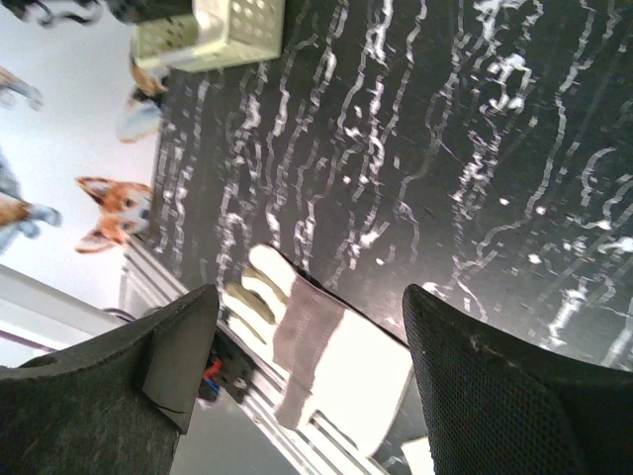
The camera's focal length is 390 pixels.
Range to the point at <286, 446> (cm)? No need to be exact.
~49 centimeters.
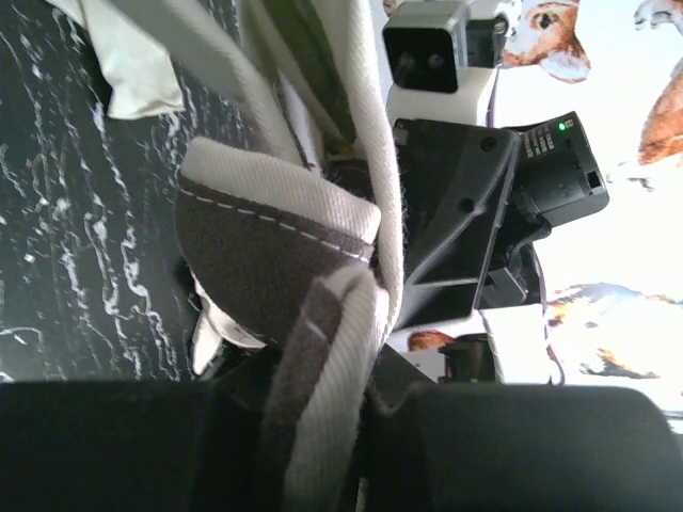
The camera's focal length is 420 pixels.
Range to the point at <453, 360> (cm)? No need to be exact.
~56 centimeters.
